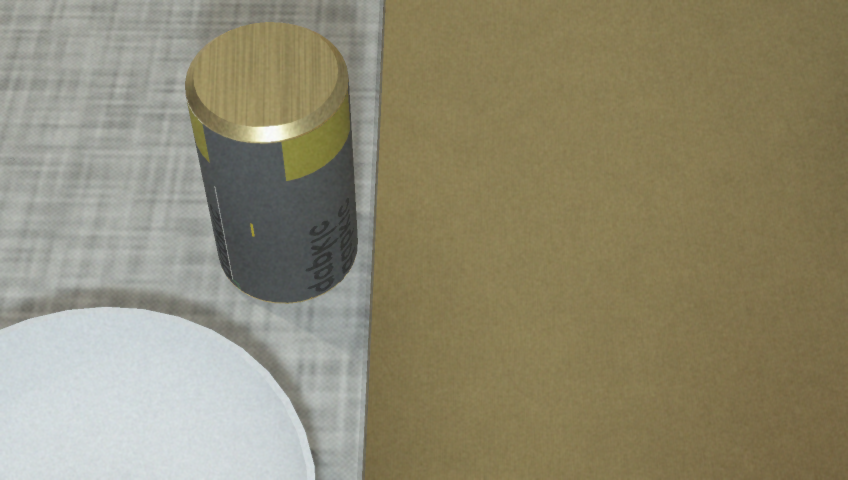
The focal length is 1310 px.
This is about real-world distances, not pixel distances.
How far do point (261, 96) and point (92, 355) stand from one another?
136mm

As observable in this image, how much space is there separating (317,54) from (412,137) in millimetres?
1192

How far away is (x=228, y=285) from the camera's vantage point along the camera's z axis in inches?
24.18

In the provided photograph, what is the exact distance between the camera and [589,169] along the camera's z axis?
1695 mm

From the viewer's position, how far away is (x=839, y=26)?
6.079 ft

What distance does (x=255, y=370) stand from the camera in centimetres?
53.2

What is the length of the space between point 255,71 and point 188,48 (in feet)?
0.622

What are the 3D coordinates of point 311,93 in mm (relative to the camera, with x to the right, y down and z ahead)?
(-45, -58, 522)

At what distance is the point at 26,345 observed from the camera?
548 mm

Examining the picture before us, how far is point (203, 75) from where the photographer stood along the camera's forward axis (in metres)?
0.527

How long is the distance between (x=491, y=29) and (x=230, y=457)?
4.482ft

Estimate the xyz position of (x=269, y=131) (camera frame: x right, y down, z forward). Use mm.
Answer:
(-60, -42, 511)

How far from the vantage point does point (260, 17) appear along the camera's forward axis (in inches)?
28.34

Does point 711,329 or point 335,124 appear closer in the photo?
point 335,124

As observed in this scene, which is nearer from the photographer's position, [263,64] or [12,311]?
[263,64]

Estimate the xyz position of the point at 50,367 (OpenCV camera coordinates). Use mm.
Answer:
(-158, 54, 555)

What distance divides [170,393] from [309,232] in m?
0.090

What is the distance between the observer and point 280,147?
1.692 ft

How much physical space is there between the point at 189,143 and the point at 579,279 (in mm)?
981

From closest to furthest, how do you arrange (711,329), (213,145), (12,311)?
(213,145), (12,311), (711,329)

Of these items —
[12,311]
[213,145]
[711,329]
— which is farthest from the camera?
[711,329]

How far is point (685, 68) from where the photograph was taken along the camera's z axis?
70.96 inches

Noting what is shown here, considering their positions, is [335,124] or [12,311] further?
[12,311]
